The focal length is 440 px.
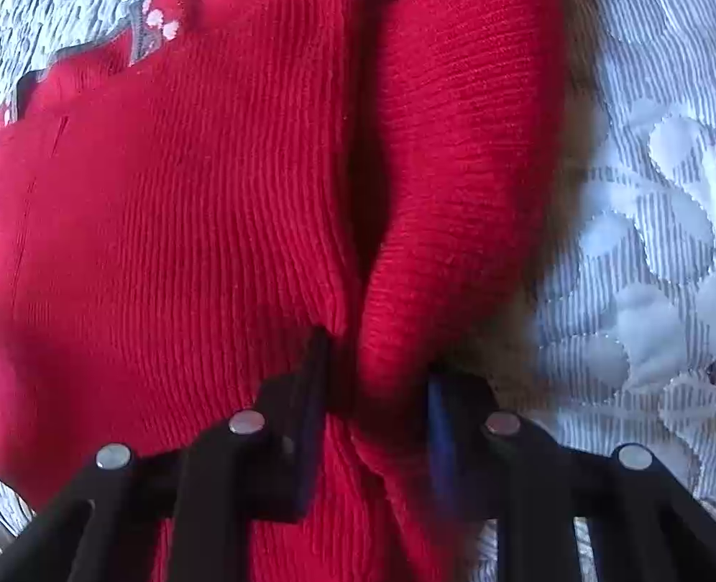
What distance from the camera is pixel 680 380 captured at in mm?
85

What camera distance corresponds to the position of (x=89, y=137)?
0.17 meters

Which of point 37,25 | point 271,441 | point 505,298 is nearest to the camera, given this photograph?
point 271,441

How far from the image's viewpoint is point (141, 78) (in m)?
0.15

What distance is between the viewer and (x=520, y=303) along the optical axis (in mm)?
103

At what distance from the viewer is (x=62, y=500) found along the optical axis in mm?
61

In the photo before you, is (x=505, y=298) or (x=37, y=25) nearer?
(x=505, y=298)

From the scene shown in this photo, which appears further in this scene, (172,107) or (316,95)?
(172,107)

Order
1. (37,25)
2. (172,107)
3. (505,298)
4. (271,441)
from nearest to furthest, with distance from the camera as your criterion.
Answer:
(271,441) → (505,298) → (172,107) → (37,25)

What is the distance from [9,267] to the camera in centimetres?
19.8

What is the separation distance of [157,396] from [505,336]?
0.382 feet

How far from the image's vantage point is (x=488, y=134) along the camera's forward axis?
0.299 ft

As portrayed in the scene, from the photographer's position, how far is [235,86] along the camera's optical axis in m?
0.13

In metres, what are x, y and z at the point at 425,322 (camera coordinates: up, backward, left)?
(-0.007, -0.099, -0.015)

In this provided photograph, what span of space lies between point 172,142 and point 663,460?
7.07 inches

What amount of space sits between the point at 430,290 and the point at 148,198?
0.354ft

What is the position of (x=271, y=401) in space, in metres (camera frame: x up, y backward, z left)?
(-0.024, -0.092, 0.018)

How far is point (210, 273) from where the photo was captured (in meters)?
0.13

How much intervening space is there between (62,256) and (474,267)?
0.590ft

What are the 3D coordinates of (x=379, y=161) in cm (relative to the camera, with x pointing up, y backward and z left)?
(3.3, -11.1, -0.6)

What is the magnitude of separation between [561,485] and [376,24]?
122mm

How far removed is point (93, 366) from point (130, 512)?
119 millimetres
